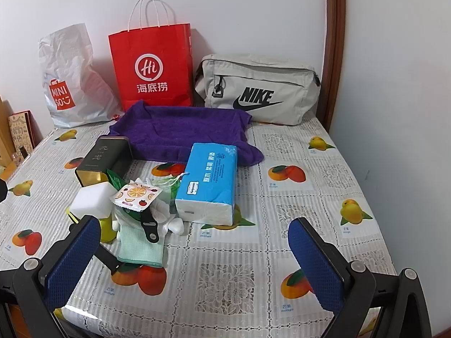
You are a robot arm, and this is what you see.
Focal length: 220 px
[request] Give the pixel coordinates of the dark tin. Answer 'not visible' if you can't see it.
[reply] 105,161
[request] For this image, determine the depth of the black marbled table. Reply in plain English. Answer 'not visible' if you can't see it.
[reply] not visible
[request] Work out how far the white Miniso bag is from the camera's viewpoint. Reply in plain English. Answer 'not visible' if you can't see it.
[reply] The white Miniso bag sits about 54.2cm away.
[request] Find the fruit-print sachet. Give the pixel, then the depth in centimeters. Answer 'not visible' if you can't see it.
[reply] 136,195, 31.9cm
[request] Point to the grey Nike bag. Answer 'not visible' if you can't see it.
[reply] 256,88
